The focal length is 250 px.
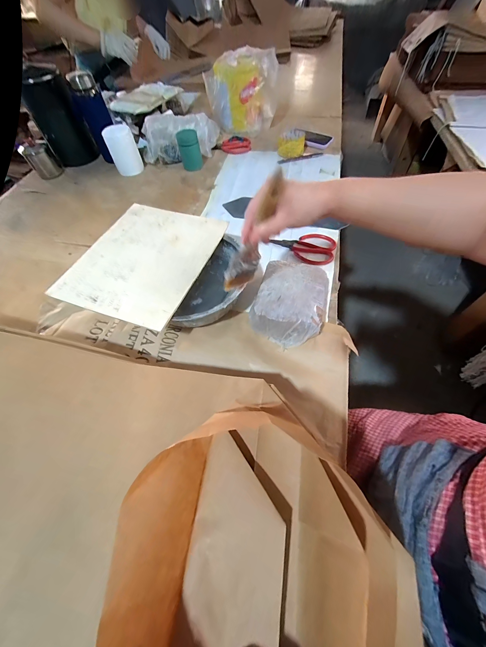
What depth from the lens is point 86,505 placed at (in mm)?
254

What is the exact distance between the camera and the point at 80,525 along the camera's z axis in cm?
24.5

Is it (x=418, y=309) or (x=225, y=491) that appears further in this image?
(x=418, y=309)

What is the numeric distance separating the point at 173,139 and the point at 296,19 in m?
1.668

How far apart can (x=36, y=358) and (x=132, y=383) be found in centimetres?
12.8

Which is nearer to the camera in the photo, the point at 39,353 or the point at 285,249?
the point at 39,353

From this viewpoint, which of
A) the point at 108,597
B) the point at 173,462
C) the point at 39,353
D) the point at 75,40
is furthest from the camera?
the point at 75,40

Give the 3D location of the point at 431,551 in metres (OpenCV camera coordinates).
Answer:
(0.189, 0.229, 0.246)

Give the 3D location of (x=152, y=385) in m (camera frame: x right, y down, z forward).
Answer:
(-0.121, 0.083, 0.328)

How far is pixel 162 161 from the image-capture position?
2.652 ft

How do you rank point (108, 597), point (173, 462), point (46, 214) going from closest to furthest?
point (108, 597) → point (173, 462) → point (46, 214)

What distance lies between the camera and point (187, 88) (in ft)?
3.899

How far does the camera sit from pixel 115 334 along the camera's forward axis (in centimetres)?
45.7

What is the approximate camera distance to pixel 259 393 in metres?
0.301

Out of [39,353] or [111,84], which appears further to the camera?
[111,84]

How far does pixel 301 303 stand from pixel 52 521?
0.405 m

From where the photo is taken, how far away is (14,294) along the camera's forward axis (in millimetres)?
535

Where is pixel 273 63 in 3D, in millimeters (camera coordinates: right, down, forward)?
(95, -816, 771)

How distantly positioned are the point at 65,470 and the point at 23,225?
710 mm

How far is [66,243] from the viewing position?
2.058 feet

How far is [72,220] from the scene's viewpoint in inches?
26.62

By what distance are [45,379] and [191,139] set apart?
76.6 cm

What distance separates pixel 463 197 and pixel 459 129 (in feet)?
4.456
